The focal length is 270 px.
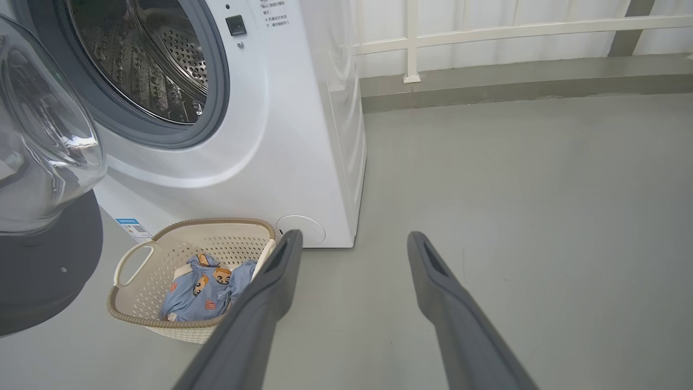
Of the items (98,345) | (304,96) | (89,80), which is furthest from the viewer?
(98,345)

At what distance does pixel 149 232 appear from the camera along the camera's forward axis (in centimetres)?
63.9

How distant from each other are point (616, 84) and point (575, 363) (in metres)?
1.04

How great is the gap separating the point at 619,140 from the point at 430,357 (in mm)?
826

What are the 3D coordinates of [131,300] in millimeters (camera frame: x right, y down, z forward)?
(-390, 191, 475)

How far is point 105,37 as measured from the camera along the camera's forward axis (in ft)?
1.71

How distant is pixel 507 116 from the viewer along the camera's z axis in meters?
0.93

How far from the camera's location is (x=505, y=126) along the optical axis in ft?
2.91

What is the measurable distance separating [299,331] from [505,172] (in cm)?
63.5

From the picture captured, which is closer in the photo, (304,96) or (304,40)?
(304,40)

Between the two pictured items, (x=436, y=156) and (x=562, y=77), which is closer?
(x=436, y=156)

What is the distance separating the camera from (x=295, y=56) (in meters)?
0.33

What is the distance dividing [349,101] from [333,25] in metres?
0.15

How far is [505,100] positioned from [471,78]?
15.9cm

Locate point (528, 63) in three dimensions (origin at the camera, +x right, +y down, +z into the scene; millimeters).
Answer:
(759, -552, 1101)

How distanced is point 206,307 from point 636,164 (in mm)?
1034

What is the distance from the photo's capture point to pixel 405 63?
3.667 ft

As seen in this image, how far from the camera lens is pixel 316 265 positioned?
58.4 centimetres

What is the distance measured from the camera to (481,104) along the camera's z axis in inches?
40.57

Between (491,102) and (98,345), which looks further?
(491,102)

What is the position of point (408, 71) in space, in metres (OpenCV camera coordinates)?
(0.250, -0.496, 1.078)

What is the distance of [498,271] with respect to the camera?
0.50m

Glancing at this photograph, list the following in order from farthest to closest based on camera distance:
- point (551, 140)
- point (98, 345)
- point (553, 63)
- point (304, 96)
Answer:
point (553, 63)
point (551, 140)
point (98, 345)
point (304, 96)
